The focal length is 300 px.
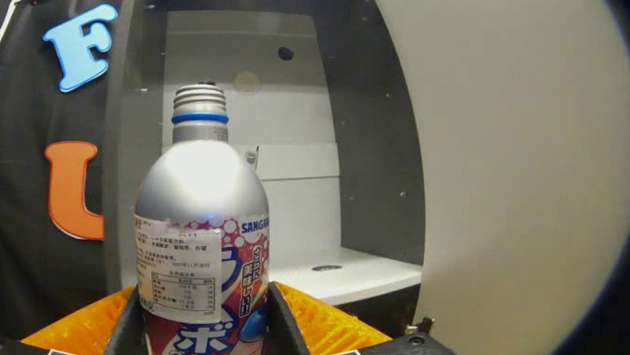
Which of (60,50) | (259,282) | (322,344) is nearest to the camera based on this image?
(322,344)

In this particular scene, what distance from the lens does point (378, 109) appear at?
449mm

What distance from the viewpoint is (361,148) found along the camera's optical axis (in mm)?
510

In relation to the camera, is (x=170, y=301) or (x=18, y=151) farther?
(x=18, y=151)

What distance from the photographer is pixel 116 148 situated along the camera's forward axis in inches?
8.35

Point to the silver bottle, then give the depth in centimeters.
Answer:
(200, 255), 9.7 centimeters

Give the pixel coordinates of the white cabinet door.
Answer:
(505, 134)

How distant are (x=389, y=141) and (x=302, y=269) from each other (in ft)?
0.800

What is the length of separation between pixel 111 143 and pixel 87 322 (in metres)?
0.190

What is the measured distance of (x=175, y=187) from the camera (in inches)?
3.92

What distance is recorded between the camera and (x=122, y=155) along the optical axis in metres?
0.224

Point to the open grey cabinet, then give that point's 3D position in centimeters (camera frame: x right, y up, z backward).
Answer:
[273, 124], at (-7.9, 11.6, -56.7)

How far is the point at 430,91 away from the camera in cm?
32.8

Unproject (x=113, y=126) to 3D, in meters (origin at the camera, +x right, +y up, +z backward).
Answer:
(-0.174, 0.050, -0.212)

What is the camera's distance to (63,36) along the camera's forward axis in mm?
573

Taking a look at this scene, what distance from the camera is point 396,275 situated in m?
0.341

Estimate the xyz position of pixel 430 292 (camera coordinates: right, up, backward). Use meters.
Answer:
(0.155, -0.157, -0.326)

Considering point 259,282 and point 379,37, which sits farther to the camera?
point 379,37

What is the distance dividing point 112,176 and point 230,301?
0.184 metres

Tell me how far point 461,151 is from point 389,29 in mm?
217
